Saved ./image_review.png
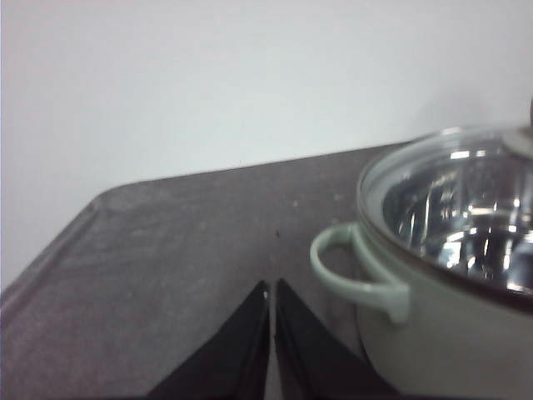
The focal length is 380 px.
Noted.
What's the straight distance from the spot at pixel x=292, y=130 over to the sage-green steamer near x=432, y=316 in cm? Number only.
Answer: 59
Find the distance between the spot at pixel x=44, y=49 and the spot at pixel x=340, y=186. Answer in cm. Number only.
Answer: 57
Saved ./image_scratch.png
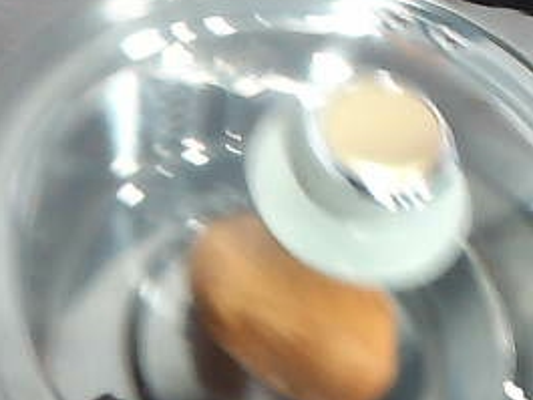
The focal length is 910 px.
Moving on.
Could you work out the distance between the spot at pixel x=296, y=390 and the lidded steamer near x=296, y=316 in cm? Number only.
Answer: 4
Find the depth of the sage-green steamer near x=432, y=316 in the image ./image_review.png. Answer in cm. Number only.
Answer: 18
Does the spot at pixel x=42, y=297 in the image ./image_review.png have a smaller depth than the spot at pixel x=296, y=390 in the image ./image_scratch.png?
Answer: no
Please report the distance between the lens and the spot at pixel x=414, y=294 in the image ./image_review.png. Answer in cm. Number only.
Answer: 19
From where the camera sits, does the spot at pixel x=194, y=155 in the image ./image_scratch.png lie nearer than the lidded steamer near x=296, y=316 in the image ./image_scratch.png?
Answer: no
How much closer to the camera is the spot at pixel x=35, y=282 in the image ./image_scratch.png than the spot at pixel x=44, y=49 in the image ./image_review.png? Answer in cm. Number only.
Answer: 34
